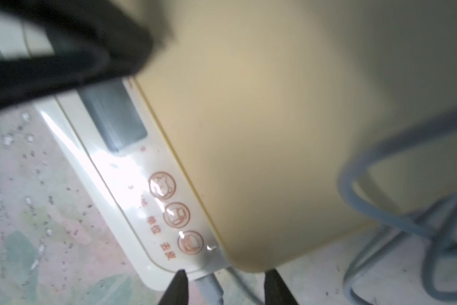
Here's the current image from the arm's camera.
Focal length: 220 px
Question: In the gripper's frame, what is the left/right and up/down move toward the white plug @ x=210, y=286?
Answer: left: 0.008 meters, down: 0.041 meters

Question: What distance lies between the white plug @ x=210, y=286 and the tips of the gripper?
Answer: 0.048 meters

